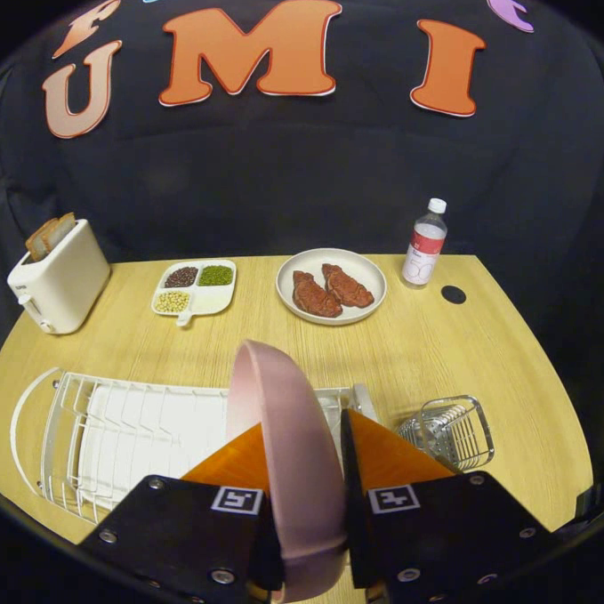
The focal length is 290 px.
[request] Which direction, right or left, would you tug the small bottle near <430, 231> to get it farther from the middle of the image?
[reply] right
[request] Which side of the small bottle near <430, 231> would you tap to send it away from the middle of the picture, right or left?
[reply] left
